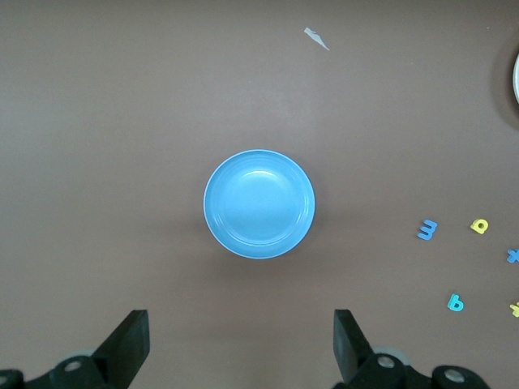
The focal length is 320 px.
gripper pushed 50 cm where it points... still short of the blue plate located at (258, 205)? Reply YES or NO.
NO
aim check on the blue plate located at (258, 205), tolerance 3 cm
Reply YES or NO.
YES
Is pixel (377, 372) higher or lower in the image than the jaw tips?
lower
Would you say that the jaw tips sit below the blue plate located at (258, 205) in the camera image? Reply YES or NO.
YES
